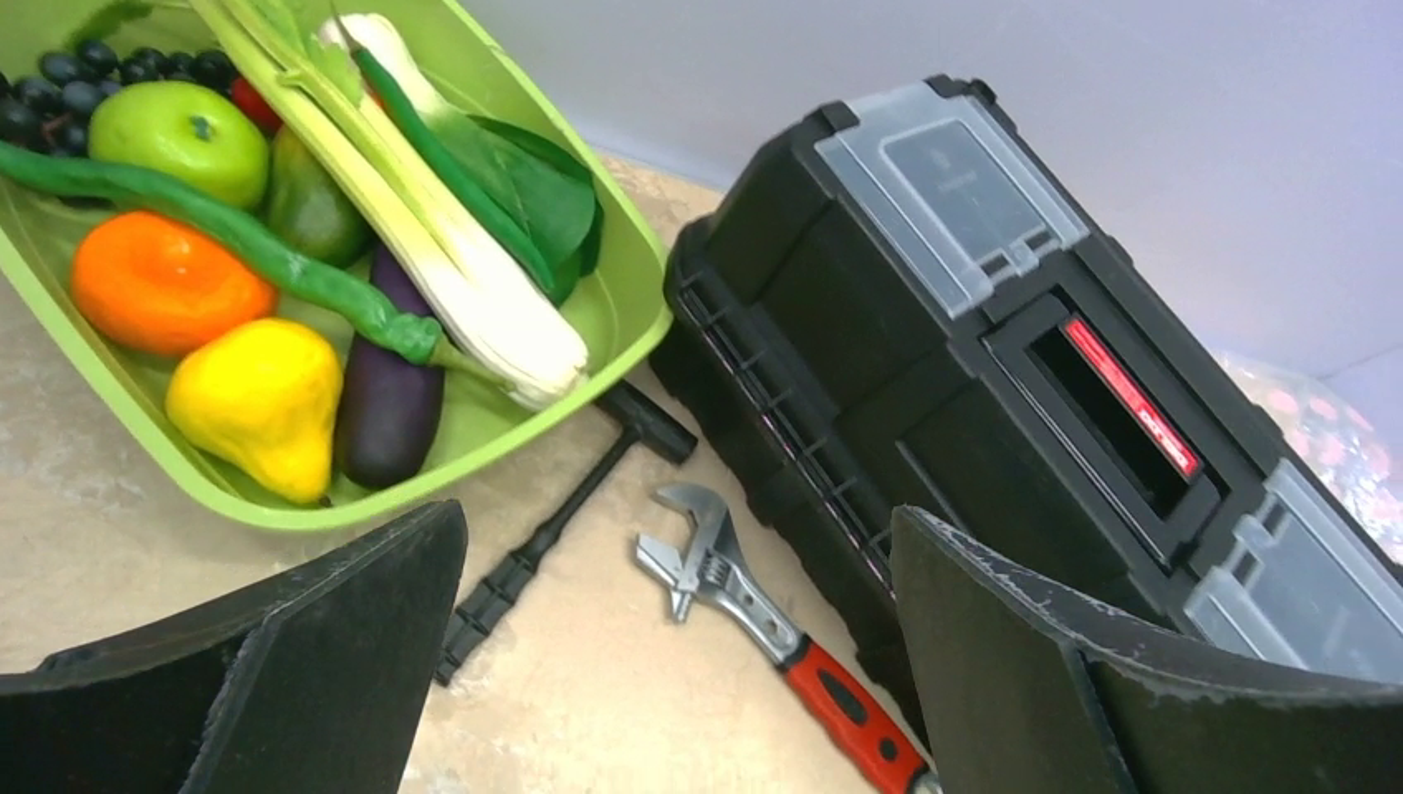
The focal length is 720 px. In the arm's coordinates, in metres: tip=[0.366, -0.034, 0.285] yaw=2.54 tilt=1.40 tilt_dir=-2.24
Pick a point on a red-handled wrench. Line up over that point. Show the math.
Red-handled wrench: at (708, 574)
Where the gripper would land: (506, 704)
Offset right in the image ~ 0.105 m
Offset up in the image ~ 0.076 m
Image right, in the arm's axes = (cos(yaw), sin(yaw)) = (cos(2.54), sin(2.54)) = (-0.824, 0.566)
Image up, in the arm's axes = (-sin(yaw), cos(yaw)) = (-0.566, -0.824)
Move = offset right * image right + offset up * image up = 0.105 * (-0.824, 0.566) + 0.076 * (-0.566, -0.824) = (-0.130, -0.003) m
Goal = tip + move = (0.366, -0.034) + (-0.130, -0.003) = (0.236, -0.037) m
Distance to move = sqrt((-0.130)**2 + (-0.003)**2) = 0.130 m
Already lined up (within 0.02 m)? 0.130 >= 0.02, so no
